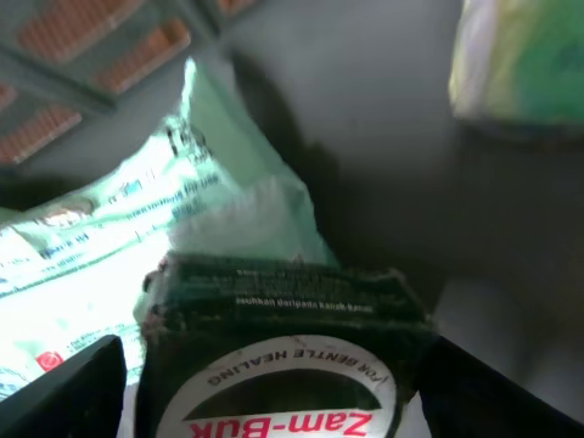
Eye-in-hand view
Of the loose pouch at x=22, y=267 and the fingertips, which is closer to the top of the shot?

The loose pouch at x=22, y=267

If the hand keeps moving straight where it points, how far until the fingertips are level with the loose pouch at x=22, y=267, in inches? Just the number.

0.3

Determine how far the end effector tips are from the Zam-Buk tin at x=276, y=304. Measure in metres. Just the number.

0.026

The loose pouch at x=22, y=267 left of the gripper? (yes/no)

Yes

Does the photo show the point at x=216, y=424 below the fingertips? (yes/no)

Yes

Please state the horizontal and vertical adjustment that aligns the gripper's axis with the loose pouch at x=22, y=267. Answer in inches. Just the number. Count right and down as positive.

[-2.3, -0.8]

